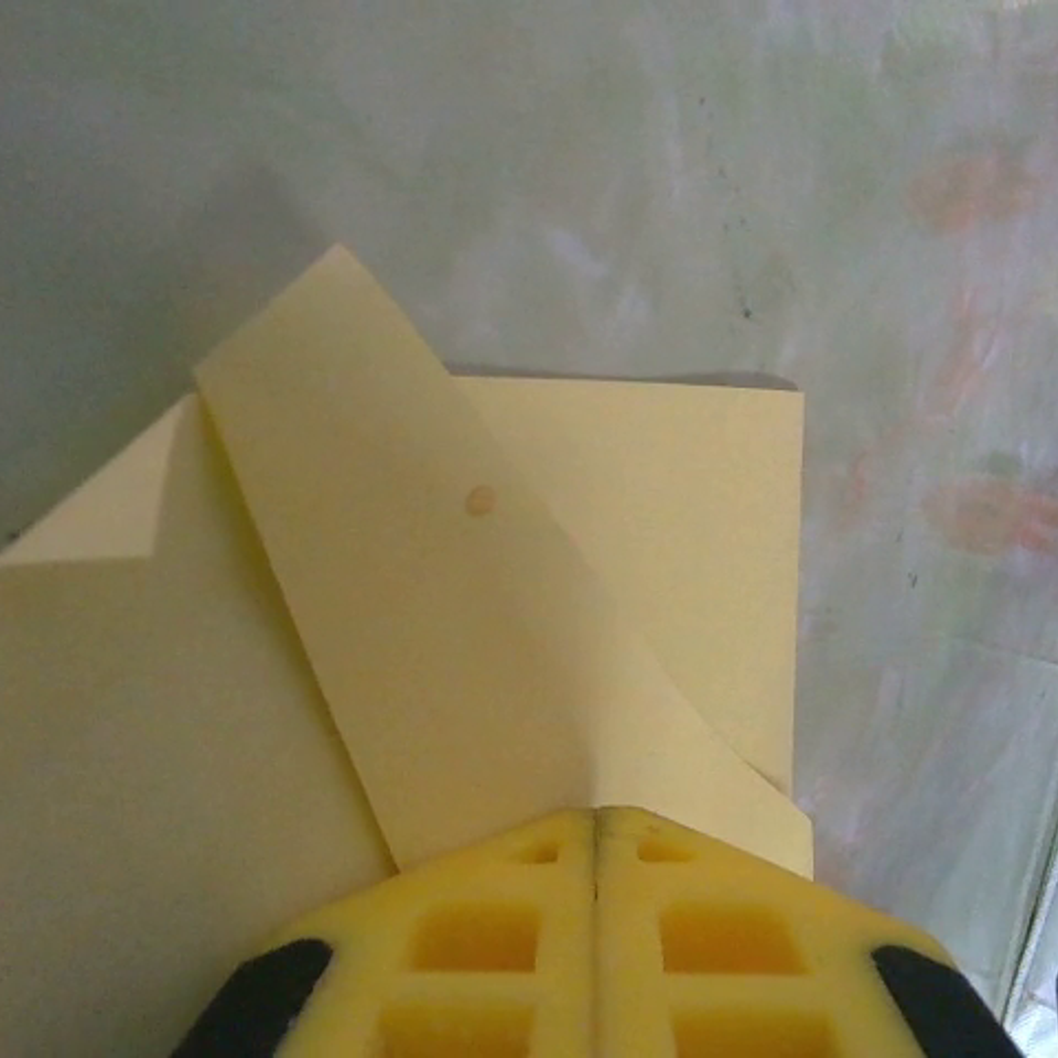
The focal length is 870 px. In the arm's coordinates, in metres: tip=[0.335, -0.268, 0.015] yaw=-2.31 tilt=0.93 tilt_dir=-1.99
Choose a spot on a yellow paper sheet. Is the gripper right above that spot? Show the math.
Yellow paper sheet: at (494, 693)
Going straight down, the gripper lands at: (593, 797)
Offset right in the picture ≈ -0.013 m
Offset up in the picture ≈ 0.018 m
Picture right, in the arm's axes = (cos(yaw), sin(yaw)) = (cos(-2.31), sin(-2.31)) = (-0.674, -0.739)
Picture up, in the arm's axes = (-sin(yaw), cos(yaw)) = (0.739, -0.674)
Move = offset right * picture right + offset up * picture up = -0.013 * (-0.674, -0.739) + 0.018 * (0.739, -0.674) = (0.022, -0.003) m
New position = tip + move = (0.335, -0.268) + (0.022, -0.003) = (0.357, -0.271) m
Distance to move = sqrt(0.022^2 + (-0.003)^2) = 0.022 m
Lined up (within 0.02 m)? 0.022 >= 0.02, so no
